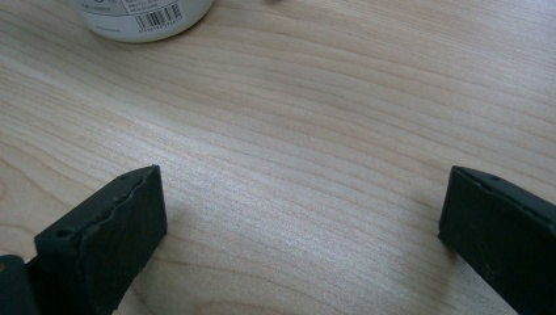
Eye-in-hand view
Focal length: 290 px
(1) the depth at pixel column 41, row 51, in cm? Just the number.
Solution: 13.2
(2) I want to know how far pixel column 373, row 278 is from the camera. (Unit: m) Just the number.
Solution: 0.087
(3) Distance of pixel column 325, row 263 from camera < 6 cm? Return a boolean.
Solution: false
